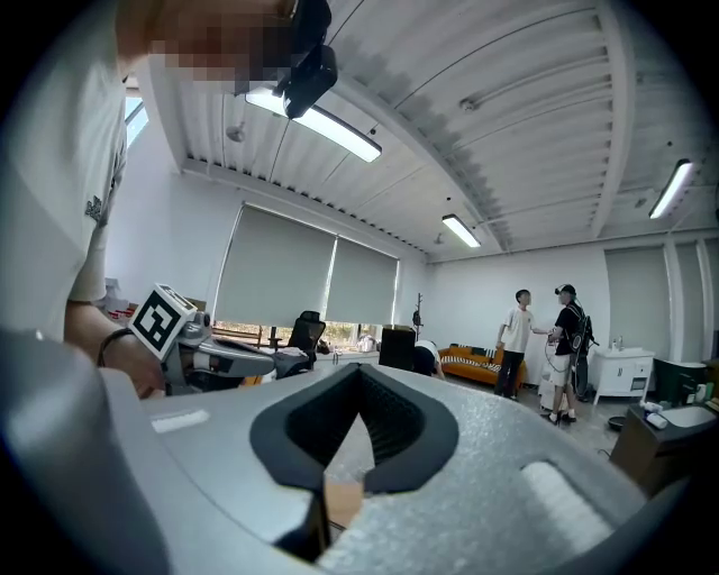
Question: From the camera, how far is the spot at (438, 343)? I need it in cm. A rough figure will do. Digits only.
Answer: 378

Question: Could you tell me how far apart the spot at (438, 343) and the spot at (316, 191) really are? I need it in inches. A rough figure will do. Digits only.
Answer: 161

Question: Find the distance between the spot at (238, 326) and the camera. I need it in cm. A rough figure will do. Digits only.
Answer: 216

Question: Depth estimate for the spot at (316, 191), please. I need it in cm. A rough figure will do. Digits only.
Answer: 237

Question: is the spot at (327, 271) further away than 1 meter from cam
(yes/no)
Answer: Yes.

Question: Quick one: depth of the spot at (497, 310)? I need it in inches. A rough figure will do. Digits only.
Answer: 114

